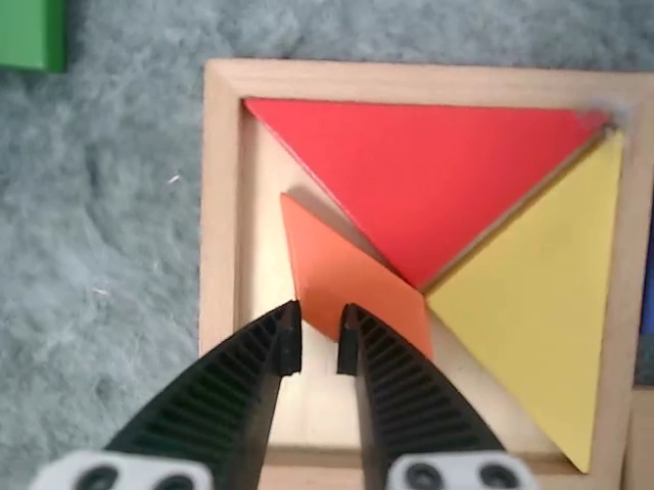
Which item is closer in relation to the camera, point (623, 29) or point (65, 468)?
point (65, 468)

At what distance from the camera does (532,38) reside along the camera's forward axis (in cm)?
12.8

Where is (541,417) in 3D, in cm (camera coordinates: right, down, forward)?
(5.8, 4.9, 13.2)

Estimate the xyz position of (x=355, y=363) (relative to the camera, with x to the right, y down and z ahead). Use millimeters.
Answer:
(4, 29, 111)

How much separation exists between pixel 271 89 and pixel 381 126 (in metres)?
0.031

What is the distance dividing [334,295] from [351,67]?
6.2 cm

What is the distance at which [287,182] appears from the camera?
13.1 cm

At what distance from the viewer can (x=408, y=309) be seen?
130 millimetres

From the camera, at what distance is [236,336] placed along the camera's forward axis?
10.7 centimetres

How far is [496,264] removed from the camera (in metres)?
0.127

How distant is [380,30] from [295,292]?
7.7cm

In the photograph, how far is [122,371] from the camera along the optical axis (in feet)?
0.458

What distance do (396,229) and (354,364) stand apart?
0.126 feet

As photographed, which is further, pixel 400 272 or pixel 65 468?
pixel 400 272

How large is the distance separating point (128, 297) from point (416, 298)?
8.5cm

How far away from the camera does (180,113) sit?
0.132 m

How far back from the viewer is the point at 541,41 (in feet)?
0.420

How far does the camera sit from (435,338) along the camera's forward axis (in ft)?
0.444

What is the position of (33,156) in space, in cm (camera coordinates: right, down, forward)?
(-8.7, -2.6, 13.3)

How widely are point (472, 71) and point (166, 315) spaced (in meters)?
0.110
